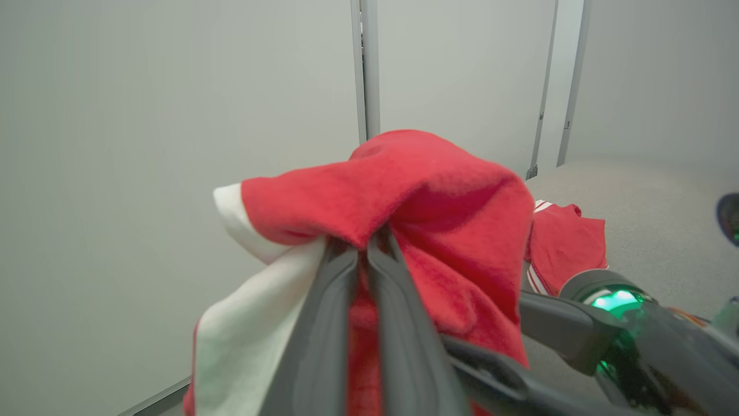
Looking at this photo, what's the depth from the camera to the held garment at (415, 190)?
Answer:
96 mm
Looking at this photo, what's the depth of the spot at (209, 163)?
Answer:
556 mm
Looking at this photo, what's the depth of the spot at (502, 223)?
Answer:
107 mm
